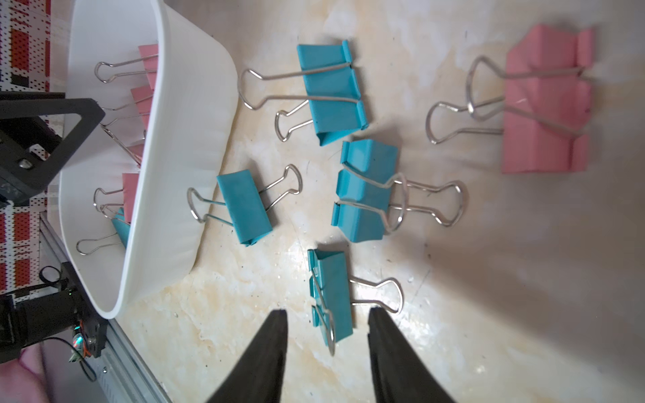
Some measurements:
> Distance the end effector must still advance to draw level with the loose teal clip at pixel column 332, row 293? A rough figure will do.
roughly 4 cm
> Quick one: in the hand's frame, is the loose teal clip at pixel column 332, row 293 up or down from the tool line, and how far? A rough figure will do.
2 cm down
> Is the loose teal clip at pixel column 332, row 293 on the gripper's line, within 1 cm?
nope
